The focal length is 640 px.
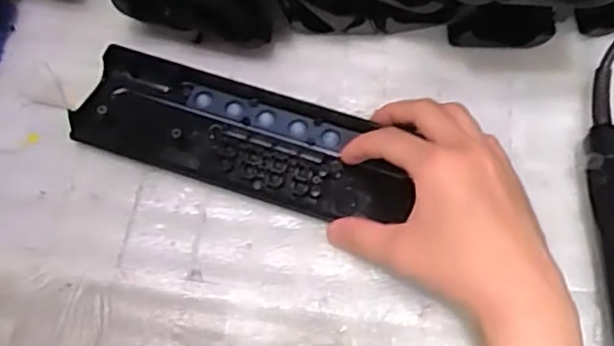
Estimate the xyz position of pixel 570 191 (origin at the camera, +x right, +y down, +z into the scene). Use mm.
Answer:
(165, 11, 401)

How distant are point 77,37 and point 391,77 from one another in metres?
0.219

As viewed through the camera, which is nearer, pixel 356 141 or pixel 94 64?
pixel 356 141

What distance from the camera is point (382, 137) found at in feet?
1.203

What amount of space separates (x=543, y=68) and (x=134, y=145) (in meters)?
0.278

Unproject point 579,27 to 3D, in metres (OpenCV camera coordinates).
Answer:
(0.187, -0.100, 0.440)

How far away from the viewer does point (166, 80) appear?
1.373 ft

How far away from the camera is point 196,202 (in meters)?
0.393

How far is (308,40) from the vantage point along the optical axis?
0.446 m

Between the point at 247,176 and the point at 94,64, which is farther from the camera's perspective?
the point at 94,64

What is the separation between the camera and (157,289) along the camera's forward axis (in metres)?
0.371

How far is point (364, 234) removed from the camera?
1.174 feet

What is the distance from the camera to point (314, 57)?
44.2 cm

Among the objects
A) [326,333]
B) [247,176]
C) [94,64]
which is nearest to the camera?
[326,333]

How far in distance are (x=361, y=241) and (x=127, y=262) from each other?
0.139 metres

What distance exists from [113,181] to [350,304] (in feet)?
0.544

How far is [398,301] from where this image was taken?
1.210 ft

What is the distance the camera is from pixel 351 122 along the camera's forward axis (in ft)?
1.324

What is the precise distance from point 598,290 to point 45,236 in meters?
0.328

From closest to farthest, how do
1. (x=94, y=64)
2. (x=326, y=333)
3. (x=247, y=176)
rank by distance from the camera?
(x=326, y=333), (x=247, y=176), (x=94, y=64)

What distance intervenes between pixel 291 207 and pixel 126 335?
120mm

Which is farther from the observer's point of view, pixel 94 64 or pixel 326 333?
pixel 94 64

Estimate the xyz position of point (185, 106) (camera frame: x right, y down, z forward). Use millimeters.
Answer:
(-79, -43, 419)
